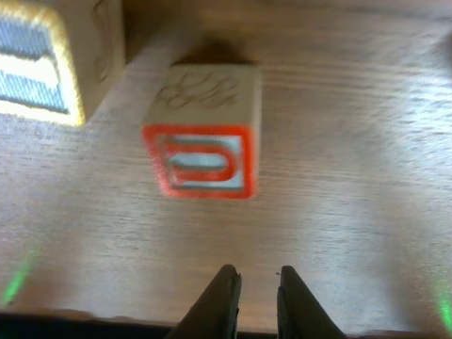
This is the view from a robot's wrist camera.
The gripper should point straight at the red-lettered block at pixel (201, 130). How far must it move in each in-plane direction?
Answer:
Left by 0.6 inches; up by 1.9 inches.
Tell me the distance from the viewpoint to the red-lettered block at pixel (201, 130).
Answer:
3.1 inches.
